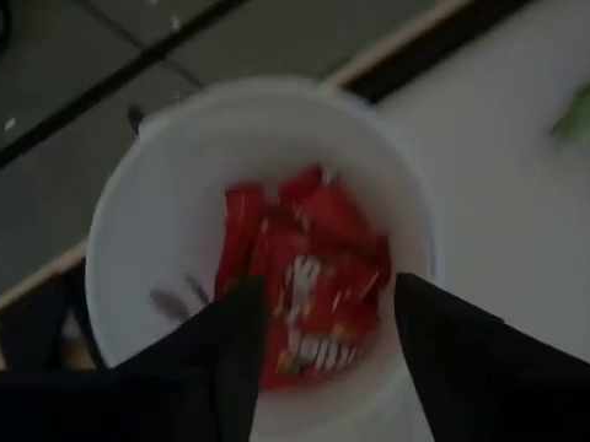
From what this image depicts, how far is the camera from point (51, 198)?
1.364 m

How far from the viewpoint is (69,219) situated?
1333 millimetres

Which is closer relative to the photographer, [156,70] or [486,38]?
[486,38]

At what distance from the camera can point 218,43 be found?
1.375 metres

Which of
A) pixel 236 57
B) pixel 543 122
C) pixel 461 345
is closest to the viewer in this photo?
pixel 461 345

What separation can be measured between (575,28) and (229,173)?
0.870 ft

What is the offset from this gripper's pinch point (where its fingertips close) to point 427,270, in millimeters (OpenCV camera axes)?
(44, 1, 58)

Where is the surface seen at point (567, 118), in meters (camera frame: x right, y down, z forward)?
(0.176, -0.066, 0.253)

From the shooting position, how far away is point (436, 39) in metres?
0.277

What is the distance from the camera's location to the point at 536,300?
0.776 feet

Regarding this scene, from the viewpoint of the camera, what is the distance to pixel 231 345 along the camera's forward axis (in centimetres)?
6.8

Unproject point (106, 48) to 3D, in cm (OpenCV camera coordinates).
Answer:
(-69.0, -63.1, 146.0)

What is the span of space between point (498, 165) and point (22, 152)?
161.7cm

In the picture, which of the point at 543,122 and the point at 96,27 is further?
the point at 96,27

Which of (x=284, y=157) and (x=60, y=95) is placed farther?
(x=60, y=95)

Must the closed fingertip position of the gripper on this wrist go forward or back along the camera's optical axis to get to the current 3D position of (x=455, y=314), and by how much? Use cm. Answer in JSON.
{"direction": "back", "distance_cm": 3.1}

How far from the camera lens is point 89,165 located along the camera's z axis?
4.471 ft

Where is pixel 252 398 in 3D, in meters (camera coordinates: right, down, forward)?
(-0.009, 0.039, 0.087)

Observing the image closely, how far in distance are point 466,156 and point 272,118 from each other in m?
0.149

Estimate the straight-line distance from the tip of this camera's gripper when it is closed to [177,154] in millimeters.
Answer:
116

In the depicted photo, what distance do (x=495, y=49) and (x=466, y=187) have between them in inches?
4.21

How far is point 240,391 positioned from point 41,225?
1.532 m

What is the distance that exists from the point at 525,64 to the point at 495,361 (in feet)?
0.927

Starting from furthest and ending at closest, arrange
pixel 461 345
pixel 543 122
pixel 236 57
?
pixel 236 57 > pixel 543 122 > pixel 461 345

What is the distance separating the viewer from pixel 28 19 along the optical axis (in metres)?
1.560

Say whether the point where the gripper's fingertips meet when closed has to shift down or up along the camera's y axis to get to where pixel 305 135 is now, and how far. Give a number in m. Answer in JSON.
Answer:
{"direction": "up", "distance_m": 0.061}

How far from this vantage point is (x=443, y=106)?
27.9cm
